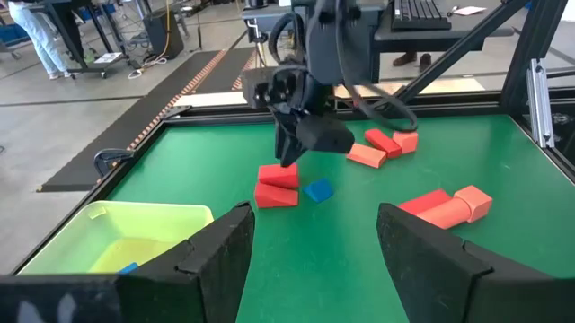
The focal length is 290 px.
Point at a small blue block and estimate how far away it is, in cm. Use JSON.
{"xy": [316, 190], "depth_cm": 44.0}
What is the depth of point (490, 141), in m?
0.494
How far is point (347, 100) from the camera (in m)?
0.616
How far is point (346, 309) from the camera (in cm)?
30.4
